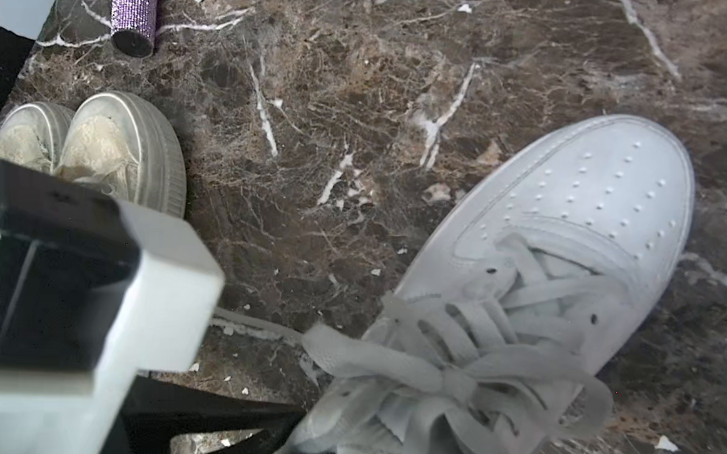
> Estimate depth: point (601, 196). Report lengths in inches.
7.5
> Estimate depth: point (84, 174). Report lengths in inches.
11.7
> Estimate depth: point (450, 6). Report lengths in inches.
12.2
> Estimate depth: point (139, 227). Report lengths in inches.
3.3
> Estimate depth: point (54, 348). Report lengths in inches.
2.8
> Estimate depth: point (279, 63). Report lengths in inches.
13.4
